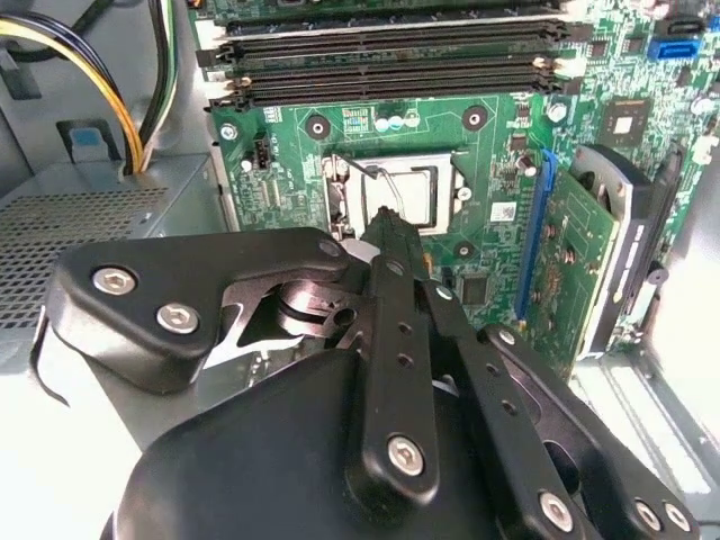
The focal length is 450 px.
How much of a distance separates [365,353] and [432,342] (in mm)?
28

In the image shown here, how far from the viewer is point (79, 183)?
0.212 metres

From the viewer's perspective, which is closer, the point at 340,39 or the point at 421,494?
the point at 421,494

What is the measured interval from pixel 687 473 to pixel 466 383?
232 millimetres

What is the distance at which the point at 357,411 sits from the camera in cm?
7.4

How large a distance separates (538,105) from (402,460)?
0.639ft

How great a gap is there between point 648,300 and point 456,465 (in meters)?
0.255

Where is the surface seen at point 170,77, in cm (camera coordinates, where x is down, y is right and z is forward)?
(-8.4, -8.3, 19.6)

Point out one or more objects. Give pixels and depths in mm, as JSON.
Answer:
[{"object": "cpu", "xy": [411, 195], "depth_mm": 229}]

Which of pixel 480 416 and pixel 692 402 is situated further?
pixel 692 402

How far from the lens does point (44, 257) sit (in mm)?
162

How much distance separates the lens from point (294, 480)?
62mm

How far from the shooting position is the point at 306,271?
109 mm

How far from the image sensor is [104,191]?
0.665ft

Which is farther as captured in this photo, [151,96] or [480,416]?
[151,96]

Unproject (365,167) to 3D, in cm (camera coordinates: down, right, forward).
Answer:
(-4.9, 0.3, 22.1)

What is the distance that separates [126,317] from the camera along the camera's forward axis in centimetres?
6.9

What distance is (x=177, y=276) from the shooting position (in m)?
0.082
